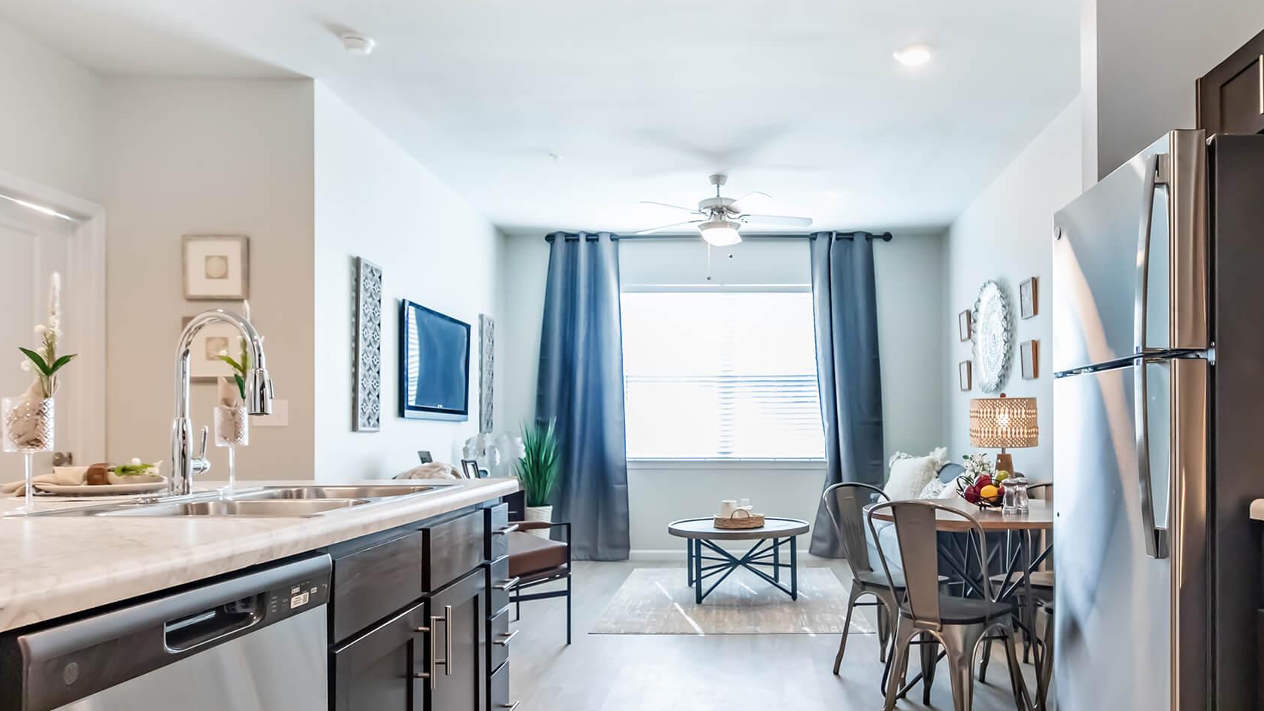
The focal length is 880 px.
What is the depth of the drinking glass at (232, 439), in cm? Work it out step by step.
Endpoints: (230, 405), (230, 489)
Physical size: about 20.5 cm
Size in pixels = 489 - 405 = 84 px
Depth = focal length * physical size / size in pixels = 880 * 20.5 / 84 = 214.8 cm
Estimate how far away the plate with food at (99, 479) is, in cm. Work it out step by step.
Endpoints: (32, 487), (165, 478)
Physical size: about 30.1 cm
Size in pixels = sqrt((165 - 32)^2 + (487 - 478)^2) = 133 px
Depth = focal length * physical size / size in pixels = 880 * 30.1 / 133 = 199.2 cm
